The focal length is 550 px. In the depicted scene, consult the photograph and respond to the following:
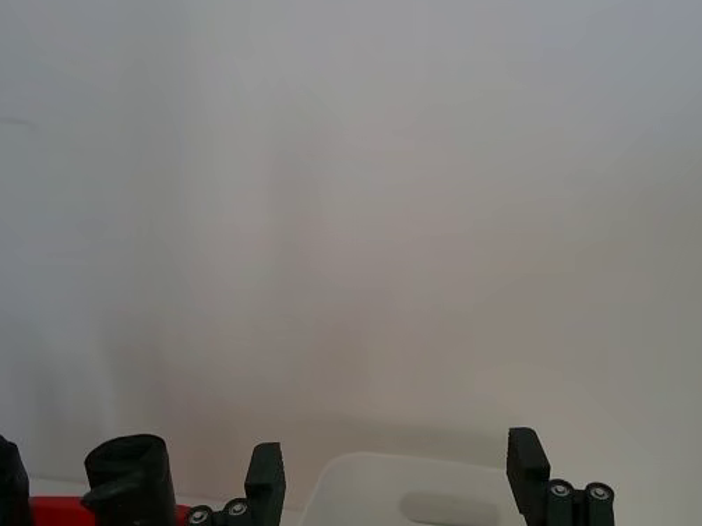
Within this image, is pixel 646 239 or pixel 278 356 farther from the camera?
pixel 278 356

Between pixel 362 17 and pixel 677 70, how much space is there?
0.219 metres

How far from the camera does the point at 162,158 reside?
0.448 meters

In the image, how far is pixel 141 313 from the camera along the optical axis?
19.45 inches

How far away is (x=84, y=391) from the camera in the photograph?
53.0 centimetres

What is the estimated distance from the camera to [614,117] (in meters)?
0.378

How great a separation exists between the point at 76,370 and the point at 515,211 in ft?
1.385

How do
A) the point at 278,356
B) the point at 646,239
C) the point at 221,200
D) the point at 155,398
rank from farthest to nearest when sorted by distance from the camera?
1. the point at 155,398
2. the point at 278,356
3. the point at 221,200
4. the point at 646,239

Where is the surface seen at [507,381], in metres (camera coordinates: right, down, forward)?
(0.131, 0.100, 0.451)

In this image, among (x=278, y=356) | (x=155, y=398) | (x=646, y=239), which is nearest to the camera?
(x=646, y=239)

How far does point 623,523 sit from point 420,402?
0.710 feet

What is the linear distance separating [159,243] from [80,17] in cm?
17.9

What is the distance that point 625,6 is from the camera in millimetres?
358

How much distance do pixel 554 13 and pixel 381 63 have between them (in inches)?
4.81

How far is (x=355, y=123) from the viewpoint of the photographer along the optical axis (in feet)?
1.355

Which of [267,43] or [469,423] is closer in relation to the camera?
[267,43]

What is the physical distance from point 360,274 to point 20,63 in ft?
1.025

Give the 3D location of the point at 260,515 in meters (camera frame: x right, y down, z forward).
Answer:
(-0.023, 0.065, 0.141)

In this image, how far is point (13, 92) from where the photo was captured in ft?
1.488

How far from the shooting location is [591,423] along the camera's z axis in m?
0.447

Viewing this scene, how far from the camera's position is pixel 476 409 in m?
0.463

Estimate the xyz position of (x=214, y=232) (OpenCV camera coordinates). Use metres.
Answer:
(-0.112, -0.025, 0.459)

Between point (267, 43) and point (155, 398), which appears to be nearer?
point (267, 43)
